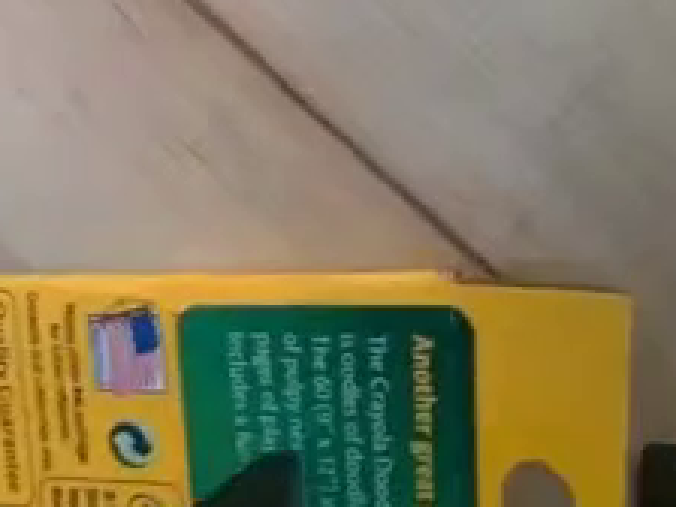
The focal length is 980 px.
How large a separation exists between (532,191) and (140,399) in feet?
0.15

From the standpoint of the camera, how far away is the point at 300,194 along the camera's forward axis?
108mm

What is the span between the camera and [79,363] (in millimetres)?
109

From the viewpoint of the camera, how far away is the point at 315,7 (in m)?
0.10

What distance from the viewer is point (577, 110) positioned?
9.8 cm

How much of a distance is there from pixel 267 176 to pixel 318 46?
0.59 inches

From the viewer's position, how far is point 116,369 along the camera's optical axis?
10.7 centimetres

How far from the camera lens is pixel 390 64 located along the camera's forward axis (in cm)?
10.3

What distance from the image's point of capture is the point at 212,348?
0.338ft

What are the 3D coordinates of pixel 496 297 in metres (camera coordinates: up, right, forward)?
(-0.004, 0.015, 0.093)

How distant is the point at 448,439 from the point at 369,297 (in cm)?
1.6

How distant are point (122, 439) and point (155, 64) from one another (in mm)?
41

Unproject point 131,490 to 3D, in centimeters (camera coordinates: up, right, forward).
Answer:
(-2.6, -2.3, 10.8)

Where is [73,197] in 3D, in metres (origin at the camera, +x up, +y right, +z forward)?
(0.006, -0.031, 0.117)

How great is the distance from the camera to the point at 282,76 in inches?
4.23

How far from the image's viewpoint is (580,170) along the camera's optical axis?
9.8cm

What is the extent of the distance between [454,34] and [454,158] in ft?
0.04

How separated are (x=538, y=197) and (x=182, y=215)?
0.132ft
